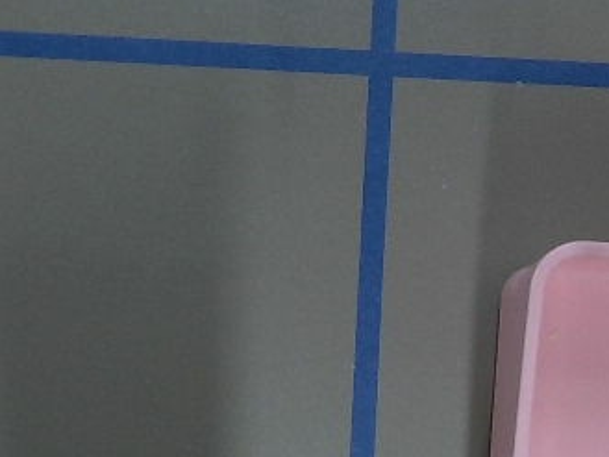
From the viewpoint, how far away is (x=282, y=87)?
0.354 metres

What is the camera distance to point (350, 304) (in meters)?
0.349

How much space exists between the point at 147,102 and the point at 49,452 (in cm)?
14.8

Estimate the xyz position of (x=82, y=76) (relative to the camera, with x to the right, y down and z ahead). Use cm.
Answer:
(-8.9, -6.1, 35.9)

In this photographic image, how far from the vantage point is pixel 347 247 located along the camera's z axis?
0.350 metres

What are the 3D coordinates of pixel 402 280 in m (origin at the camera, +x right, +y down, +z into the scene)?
(0.040, 0.021, 0.348)

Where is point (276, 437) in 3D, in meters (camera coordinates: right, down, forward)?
(-0.011, 0.086, 0.350)

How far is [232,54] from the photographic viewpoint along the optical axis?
355 millimetres

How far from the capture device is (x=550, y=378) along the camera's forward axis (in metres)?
0.340

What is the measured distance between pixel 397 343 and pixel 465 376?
1.24 inches

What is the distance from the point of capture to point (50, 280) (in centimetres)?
35.7

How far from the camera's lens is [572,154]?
0.345 m

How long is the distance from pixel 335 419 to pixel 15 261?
144 mm

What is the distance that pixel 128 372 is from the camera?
1.162 ft

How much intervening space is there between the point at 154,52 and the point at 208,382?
0.135 metres

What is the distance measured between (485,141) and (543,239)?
47 millimetres

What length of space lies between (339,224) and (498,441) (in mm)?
107

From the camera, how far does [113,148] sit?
0.357 meters
